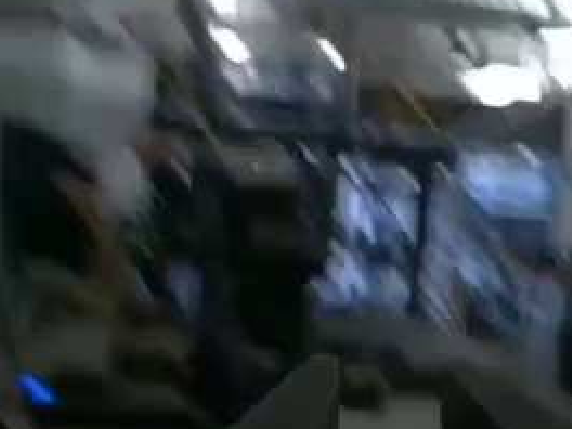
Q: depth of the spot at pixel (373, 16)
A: 3.91 m
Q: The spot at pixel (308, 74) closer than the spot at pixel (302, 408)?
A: nope
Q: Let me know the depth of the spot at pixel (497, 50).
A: 3.90 m
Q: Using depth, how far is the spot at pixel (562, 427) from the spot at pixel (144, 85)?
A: 3.76 m
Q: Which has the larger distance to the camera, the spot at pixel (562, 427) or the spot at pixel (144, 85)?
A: the spot at pixel (144, 85)
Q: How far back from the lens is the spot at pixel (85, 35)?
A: 3.70 m
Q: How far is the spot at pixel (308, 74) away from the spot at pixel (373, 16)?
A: 0.50 m
